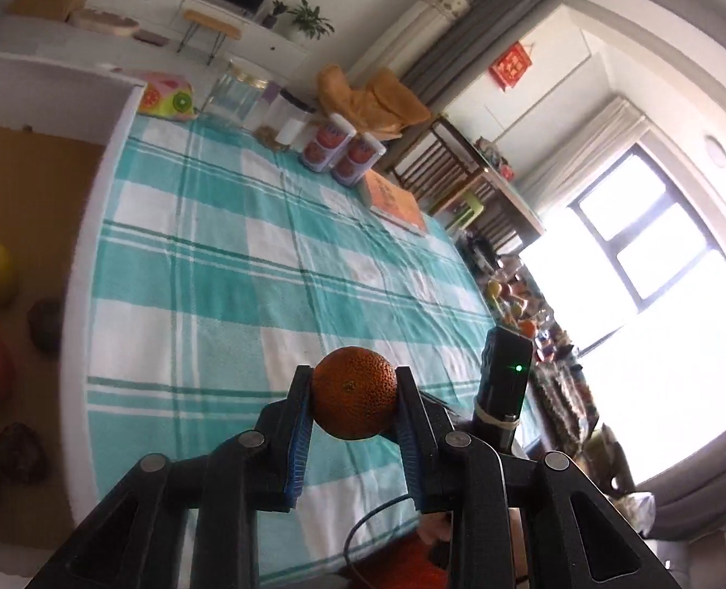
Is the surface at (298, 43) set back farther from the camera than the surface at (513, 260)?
Yep

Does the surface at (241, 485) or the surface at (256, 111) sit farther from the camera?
The surface at (256, 111)

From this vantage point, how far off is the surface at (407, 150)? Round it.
2.5 meters

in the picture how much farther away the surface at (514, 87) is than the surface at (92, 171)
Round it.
2.0 meters

